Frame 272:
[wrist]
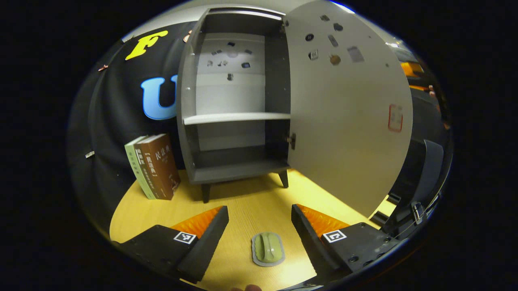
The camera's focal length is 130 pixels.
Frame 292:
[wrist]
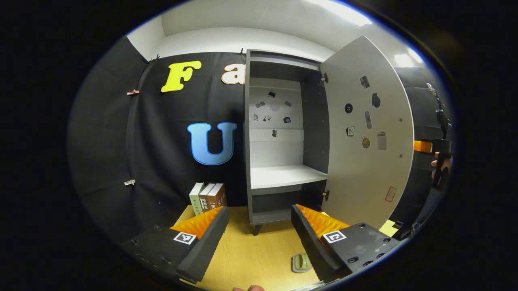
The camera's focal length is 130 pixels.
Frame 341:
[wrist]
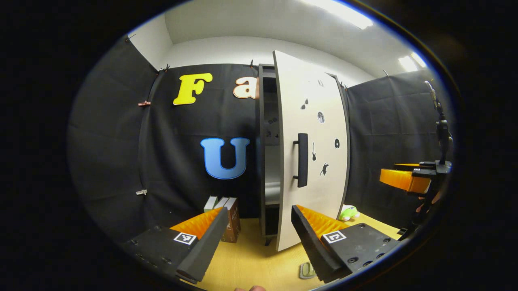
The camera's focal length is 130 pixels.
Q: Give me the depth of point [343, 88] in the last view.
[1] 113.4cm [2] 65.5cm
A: [1]
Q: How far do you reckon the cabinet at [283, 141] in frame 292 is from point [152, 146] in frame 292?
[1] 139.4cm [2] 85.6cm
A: [2]
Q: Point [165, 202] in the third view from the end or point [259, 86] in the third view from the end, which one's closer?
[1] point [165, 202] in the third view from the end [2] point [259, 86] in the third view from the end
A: [1]
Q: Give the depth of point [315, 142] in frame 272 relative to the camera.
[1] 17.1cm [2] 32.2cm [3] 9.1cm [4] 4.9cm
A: [2]
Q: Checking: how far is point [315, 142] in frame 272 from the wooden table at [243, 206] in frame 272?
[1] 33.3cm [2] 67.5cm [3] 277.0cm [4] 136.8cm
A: [1]
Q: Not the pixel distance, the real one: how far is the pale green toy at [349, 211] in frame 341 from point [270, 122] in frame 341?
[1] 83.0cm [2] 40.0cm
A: [1]
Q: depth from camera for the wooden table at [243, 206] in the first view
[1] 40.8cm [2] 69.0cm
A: [1]
